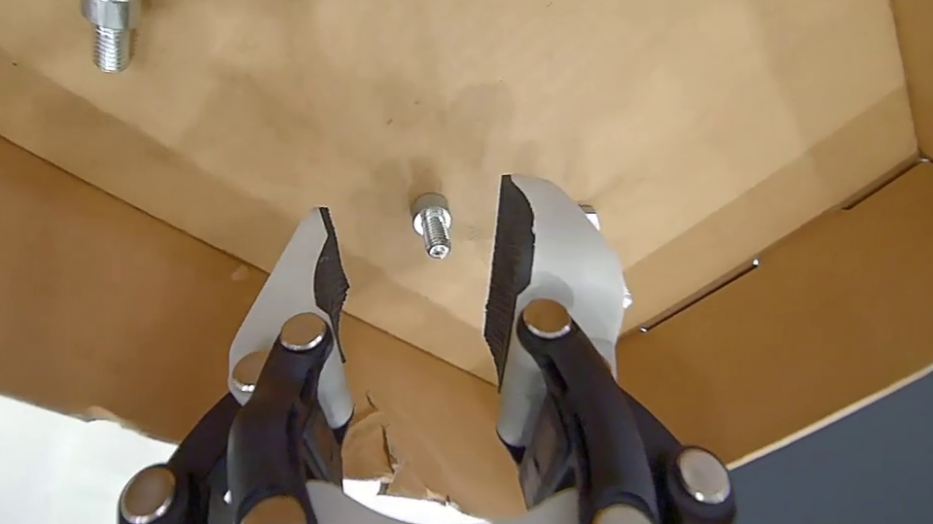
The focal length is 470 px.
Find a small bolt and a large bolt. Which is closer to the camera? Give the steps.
Small bolt: at (432, 227), depth ≈ 14.6 cm
Large bolt: at (111, 14), depth ≈ 9.7 cm
Compare the depths: 9.7 < 14.6
Closer: large bolt
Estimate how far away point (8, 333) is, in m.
0.096
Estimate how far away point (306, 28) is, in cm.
11.4
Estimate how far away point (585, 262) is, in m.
0.098
